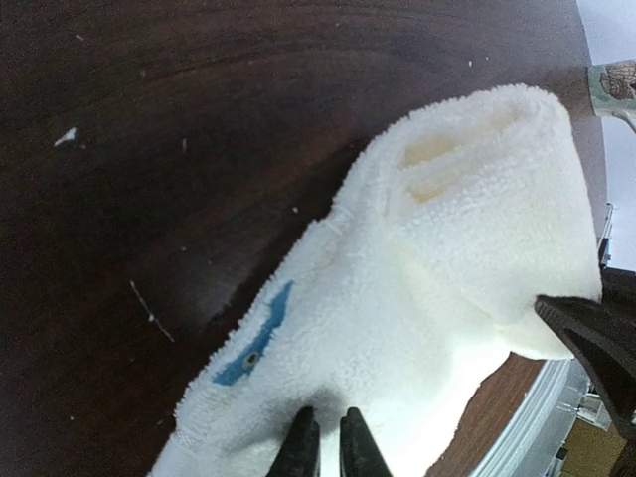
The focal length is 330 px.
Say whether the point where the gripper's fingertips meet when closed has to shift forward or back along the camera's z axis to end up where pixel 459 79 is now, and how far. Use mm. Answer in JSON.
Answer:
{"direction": "forward", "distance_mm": 35}

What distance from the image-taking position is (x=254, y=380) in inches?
2.98

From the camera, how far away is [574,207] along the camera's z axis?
77mm

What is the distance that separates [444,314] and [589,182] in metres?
0.368

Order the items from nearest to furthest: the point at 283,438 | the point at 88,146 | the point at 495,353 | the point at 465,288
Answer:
1. the point at 88,146
2. the point at 283,438
3. the point at 465,288
4. the point at 495,353

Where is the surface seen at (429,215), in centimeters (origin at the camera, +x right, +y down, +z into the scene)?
(2.6, -0.9, 8.2)

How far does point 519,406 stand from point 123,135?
0.329 meters

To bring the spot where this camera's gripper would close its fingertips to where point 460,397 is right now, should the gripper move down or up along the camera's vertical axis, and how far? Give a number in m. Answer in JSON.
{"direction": "down", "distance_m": 0.018}

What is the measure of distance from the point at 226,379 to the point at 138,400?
2.4 centimetres

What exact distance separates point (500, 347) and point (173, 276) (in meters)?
0.134

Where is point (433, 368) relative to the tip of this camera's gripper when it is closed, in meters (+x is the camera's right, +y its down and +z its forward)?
(0.039, -0.008, 0.023)

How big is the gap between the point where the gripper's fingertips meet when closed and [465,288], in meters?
0.060

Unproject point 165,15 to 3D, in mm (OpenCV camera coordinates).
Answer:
(-39, -56, 60)

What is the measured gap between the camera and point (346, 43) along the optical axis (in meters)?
0.091

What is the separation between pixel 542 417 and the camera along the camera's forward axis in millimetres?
312

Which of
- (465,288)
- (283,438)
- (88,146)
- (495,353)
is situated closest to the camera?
(88,146)

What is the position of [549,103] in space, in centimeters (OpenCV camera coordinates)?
(5.9, -3.8, 7.0)

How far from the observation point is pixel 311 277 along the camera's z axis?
0.271 feet

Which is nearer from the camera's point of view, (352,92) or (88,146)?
(88,146)

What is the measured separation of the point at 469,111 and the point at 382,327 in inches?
2.55

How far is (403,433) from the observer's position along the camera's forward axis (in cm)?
11.5

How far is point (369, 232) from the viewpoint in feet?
0.281

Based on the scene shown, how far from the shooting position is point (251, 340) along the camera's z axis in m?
0.078

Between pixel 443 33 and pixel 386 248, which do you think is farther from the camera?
pixel 443 33

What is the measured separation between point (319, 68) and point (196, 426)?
0.102 m

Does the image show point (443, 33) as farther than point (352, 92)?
Yes

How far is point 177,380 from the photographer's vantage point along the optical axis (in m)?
0.075
